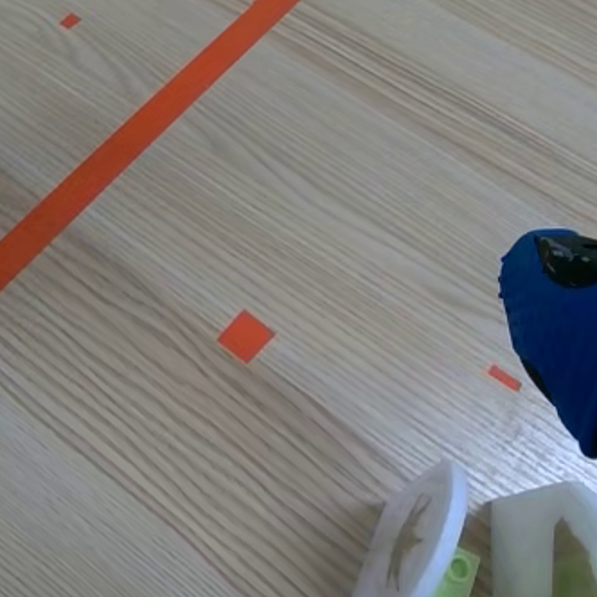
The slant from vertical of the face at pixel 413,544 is 5°.
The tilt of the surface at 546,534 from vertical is 7°.
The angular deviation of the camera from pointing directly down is 22°.
